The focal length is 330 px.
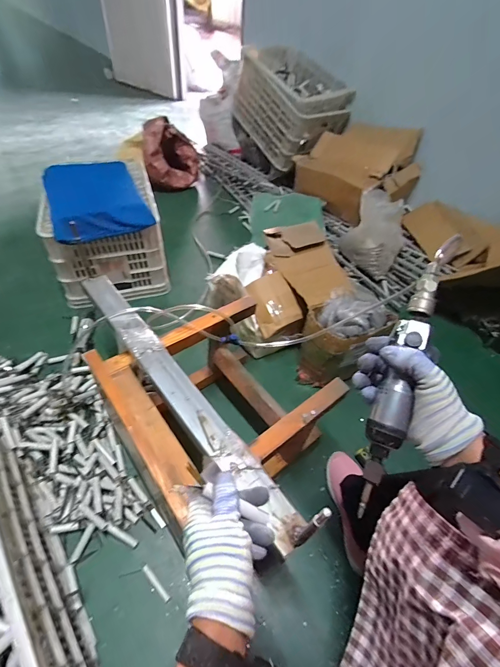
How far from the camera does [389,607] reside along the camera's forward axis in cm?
44.9

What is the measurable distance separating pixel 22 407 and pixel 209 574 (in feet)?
2.43

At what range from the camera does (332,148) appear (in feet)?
5.03

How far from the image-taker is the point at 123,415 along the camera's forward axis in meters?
0.57

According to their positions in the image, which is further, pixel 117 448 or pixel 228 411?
pixel 228 411

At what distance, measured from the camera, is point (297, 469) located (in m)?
0.83

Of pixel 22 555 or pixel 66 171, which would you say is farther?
pixel 66 171

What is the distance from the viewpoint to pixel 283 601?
2.164 feet

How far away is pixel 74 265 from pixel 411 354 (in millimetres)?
1036

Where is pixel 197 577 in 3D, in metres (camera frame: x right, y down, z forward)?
(-0.046, 0.215, 0.292)

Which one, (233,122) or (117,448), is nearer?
(117,448)

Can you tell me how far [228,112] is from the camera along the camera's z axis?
6.207ft

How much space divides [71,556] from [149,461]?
345 millimetres

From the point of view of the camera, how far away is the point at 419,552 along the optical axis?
0.39 m

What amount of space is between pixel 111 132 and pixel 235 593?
2.80m

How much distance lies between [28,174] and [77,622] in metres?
2.03

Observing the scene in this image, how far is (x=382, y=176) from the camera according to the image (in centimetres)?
137.8

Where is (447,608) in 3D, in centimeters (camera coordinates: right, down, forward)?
(20.8, 28.9, 34.7)

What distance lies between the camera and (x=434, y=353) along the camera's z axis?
1.214 ft

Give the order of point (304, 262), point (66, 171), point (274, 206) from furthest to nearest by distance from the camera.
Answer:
point (274, 206), point (66, 171), point (304, 262)

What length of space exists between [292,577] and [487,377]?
0.89m

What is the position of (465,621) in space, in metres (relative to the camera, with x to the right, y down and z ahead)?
(0.212, 0.283, 0.326)

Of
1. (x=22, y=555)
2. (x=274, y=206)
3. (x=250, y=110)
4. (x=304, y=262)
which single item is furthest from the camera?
(x=250, y=110)
